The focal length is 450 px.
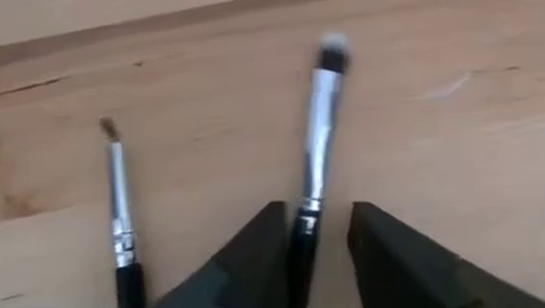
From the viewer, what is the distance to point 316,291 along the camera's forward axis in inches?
4.23

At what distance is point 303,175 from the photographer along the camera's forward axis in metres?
0.109

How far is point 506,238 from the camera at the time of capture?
0.105 metres

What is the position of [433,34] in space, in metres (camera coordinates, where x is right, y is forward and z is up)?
(0.041, 0.114, 0.030)

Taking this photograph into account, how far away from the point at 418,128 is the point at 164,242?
0.067 meters

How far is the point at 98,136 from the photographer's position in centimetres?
11.4

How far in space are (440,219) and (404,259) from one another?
0.121ft

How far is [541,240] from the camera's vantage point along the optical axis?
0.104m

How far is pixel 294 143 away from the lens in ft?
0.361

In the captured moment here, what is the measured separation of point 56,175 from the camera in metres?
0.112

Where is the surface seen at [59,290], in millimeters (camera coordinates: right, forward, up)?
(-50, 108, -32)

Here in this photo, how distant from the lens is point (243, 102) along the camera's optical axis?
0.112m

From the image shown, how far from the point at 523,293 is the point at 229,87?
7.7 centimetres

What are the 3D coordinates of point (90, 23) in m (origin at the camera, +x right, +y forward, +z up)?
(-0.048, 0.118, 0.034)

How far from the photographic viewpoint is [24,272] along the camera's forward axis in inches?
4.28

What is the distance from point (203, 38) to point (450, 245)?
7.9 centimetres

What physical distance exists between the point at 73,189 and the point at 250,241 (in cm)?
5.4
